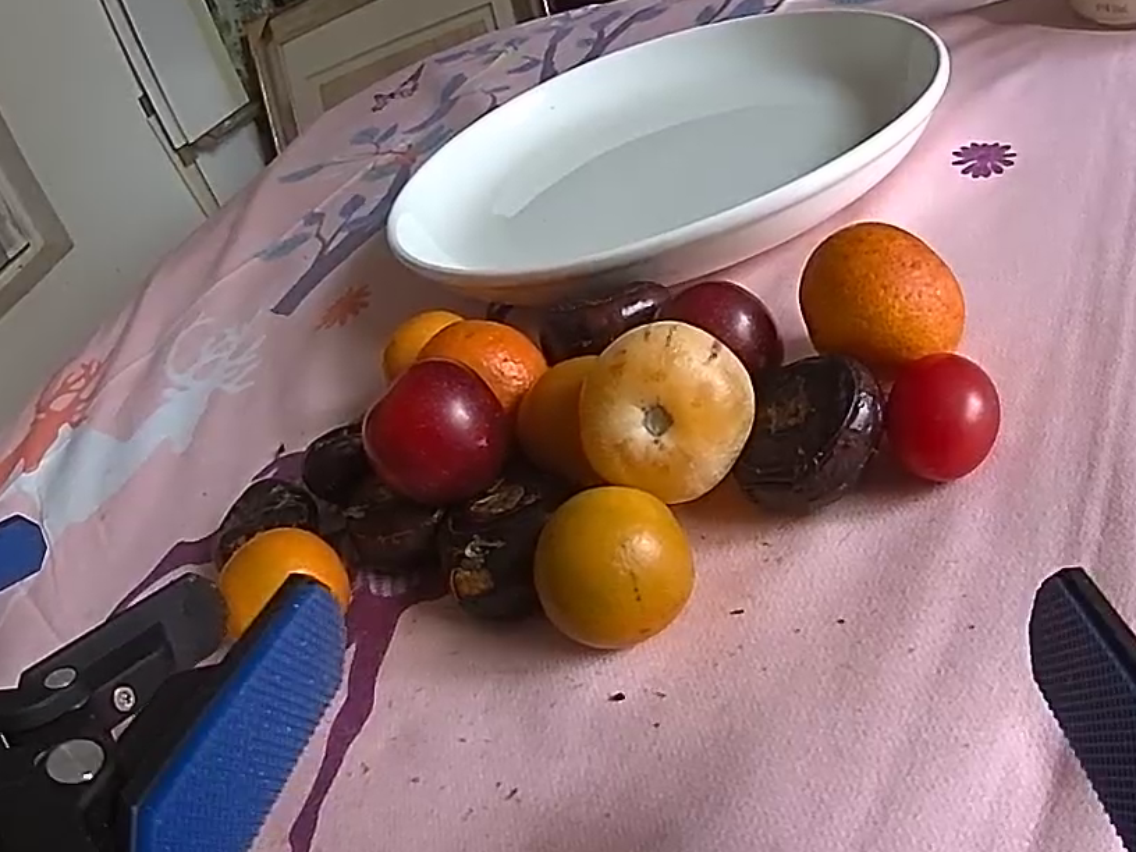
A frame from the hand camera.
depth at the orange at (611, 568) ... 18.1 cm
true width of the orange at (611, 568) ... 3.6 cm
the cherry tomato at (944, 411) width (real) ... 2.8 cm
